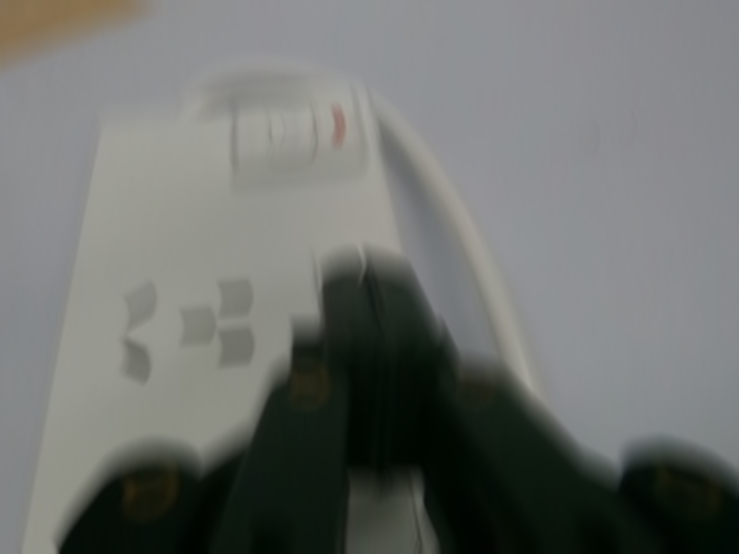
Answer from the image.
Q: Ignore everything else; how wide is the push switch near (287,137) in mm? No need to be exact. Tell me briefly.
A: Just about 13 mm.
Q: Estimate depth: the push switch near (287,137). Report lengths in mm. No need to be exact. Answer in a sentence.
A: It's 144 mm away.
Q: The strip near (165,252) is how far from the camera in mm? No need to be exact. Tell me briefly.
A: Around 131 mm.
